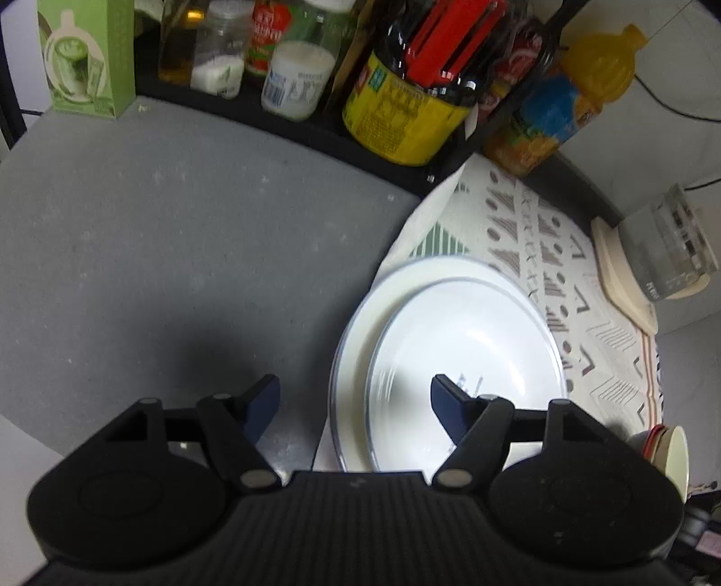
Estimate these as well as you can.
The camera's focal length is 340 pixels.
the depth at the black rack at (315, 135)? 10.6in
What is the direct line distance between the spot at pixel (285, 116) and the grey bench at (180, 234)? 5.5in
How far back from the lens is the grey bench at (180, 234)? 8.4in
